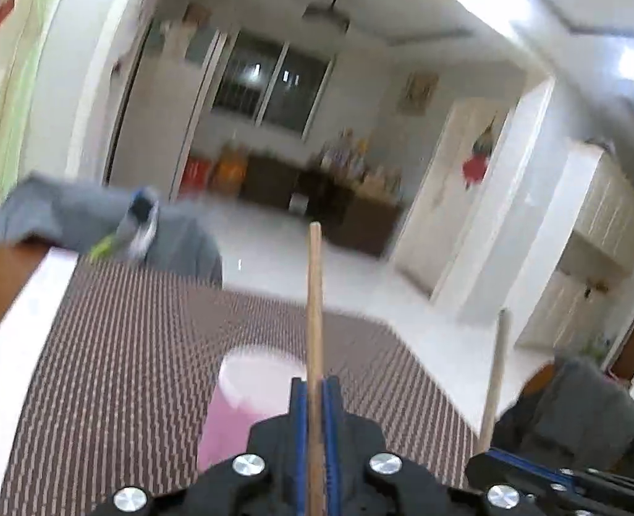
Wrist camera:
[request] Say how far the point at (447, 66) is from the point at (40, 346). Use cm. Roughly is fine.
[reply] About 484 cm.
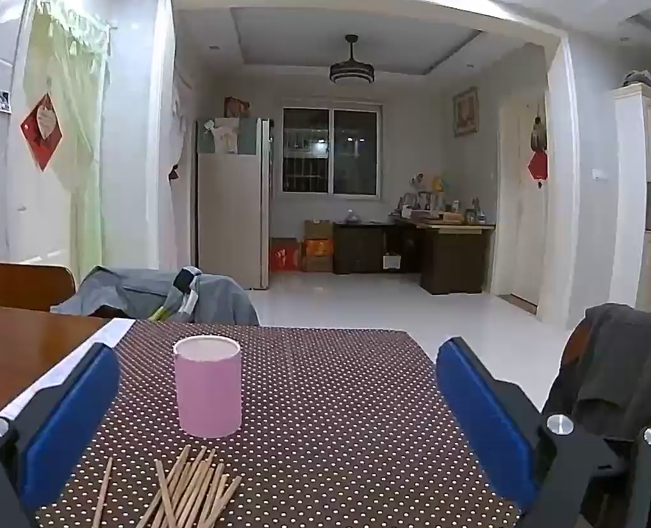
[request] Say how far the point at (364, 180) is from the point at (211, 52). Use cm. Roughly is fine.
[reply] About 257 cm.
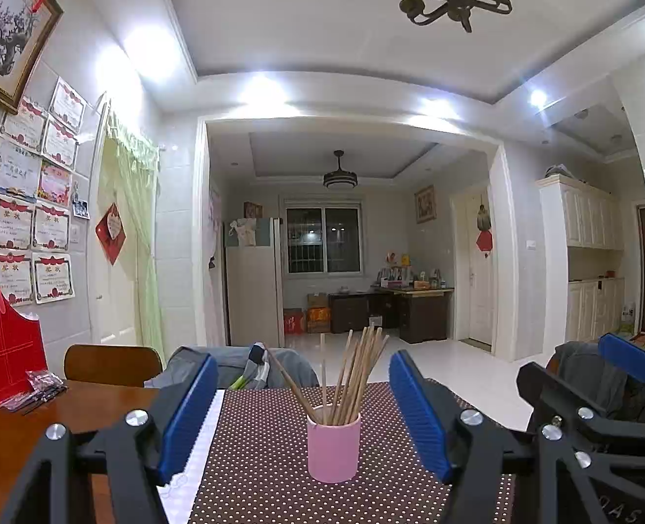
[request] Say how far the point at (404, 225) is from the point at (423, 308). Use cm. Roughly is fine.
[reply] About 195 cm.
